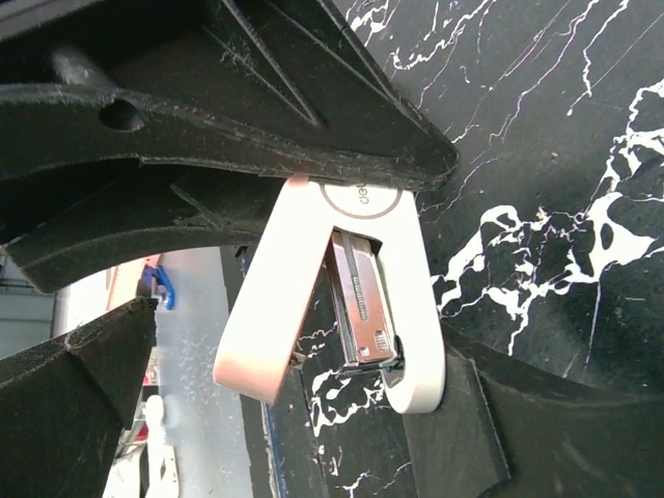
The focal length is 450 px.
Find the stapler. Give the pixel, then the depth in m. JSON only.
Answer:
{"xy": [267, 312], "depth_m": 0.100}

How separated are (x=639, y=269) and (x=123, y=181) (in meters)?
0.181

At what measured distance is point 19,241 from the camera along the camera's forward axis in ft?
0.403

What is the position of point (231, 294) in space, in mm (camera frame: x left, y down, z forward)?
(116, 52, 509)

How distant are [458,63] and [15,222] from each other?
23.1cm

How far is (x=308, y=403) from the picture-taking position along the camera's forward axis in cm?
34.4

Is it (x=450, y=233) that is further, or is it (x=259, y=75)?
(x=450, y=233)

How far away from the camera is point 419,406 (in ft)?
0.333

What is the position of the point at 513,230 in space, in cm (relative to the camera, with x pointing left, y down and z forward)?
(-8.3, -0.8, 21.5)

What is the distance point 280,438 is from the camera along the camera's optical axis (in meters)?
0.380

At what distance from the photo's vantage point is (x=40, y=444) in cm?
7.5

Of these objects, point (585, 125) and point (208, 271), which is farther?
point (208, 271)

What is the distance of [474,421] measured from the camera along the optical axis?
0.081 meters

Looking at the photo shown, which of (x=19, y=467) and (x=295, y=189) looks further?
(x=295, y=189)

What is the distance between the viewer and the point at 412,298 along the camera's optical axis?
10.5cm

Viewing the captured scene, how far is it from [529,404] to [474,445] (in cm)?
2.2

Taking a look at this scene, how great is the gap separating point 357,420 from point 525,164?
184mm

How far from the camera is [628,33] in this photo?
0.183m
